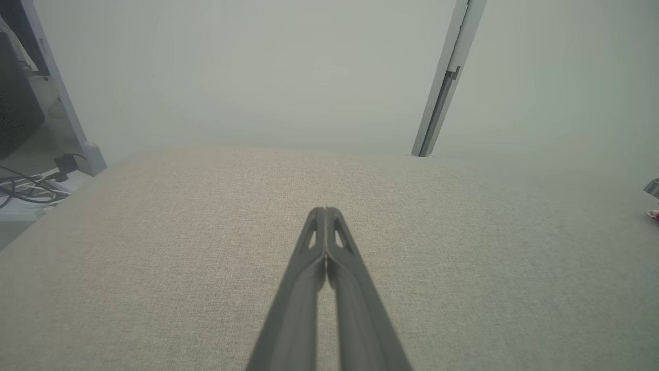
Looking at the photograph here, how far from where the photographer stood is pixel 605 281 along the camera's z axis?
0.261 meters

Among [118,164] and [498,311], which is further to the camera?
[118,164]

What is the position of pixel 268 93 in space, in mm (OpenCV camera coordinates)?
(-158, -224, 664)

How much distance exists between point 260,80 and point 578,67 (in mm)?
872

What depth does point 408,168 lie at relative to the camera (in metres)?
0.439

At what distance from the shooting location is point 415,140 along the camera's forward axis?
785 mm

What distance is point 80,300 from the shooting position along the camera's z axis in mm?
201

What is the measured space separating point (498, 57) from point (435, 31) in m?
0.196

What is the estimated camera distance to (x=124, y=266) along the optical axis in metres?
0.232

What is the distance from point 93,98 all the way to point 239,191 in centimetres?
60.3

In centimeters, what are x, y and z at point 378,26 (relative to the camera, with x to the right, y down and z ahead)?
(11.8, -36.6, 60.6)

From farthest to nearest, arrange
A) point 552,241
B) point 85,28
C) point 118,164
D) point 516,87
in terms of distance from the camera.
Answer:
point 516,87 > point 85,28 > point 118,164 > point 552,241

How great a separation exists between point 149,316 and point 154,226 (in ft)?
0.363

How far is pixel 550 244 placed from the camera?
0.984 feet

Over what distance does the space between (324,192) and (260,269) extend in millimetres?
141

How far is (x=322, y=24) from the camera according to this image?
23.32 inches

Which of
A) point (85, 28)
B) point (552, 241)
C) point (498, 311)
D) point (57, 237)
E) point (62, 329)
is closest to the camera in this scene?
point (62, 329)

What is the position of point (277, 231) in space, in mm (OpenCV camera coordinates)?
(-57, 57, 280)

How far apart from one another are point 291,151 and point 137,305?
324mm

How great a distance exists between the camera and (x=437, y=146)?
81.3 centimetres

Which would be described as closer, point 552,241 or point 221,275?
point 221,275

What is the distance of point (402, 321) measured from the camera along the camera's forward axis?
210 millimetres

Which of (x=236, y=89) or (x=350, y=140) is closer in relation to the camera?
(x=236, y=89)
